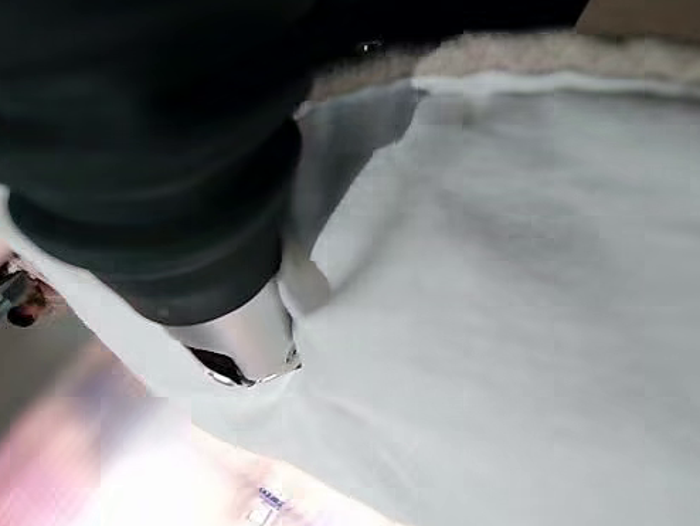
A string stretched from the spot at (187, 202) to the spot at (539, 263) would measure 0.056 m.
Relative to the camera, the spot at (187, 202) sits at a depth of 0.073 m.
The spot at (156, 214) lies at a distance from the spot at (289, 14) of about 0.036 m.
Relative to the camera, the spot at (539, 263) sits at a depth of 0.070 m.
From the viewpoint of this photo, the spot at (156, 214) is 0.073 m away.
